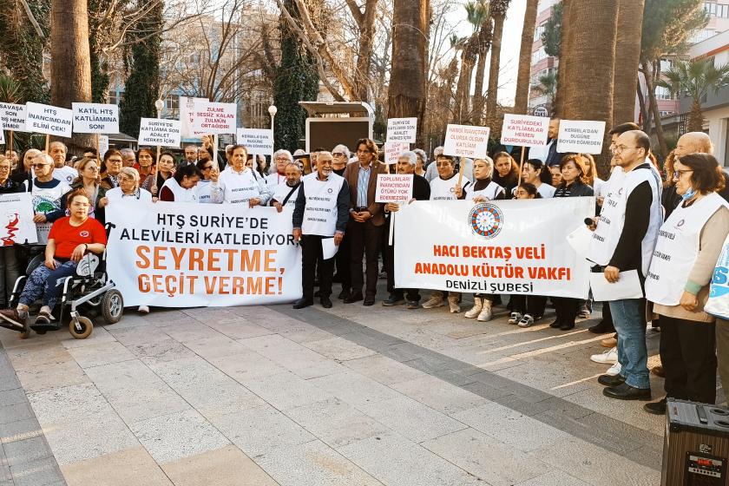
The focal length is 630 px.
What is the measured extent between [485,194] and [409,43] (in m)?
4.58

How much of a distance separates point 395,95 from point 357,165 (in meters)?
3.20

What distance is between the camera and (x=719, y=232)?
3.84m

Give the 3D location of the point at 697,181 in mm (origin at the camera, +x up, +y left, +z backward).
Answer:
(385, -2093, -3957)

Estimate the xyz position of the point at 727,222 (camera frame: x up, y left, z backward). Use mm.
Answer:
(125, -2222, -3850)

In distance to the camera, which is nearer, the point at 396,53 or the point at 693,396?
the point at 693,396

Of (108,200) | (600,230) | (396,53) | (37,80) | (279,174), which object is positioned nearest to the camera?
(600,230)

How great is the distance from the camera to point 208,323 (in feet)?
22.2

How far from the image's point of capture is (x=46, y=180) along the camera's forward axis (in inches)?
286

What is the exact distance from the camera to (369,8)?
613 inches

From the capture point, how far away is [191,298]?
7.47m

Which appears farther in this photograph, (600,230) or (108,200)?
(108,200)

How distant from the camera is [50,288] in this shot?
6.12 metres

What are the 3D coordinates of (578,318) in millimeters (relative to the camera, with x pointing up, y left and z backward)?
(-890, -2537, -7465)

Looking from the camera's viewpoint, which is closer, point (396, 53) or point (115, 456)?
point (115, 456)

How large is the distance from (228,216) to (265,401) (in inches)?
139

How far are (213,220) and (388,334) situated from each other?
8.63ft

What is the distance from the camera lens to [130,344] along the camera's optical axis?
592cm

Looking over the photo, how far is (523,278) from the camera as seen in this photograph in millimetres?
6945

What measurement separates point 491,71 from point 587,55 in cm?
1988

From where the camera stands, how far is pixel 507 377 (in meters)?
5.19

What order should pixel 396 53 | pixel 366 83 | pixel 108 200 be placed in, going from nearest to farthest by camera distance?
pixel 108 200
pixel 396 53
pixel 366 83

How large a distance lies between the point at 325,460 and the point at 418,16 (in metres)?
8.91
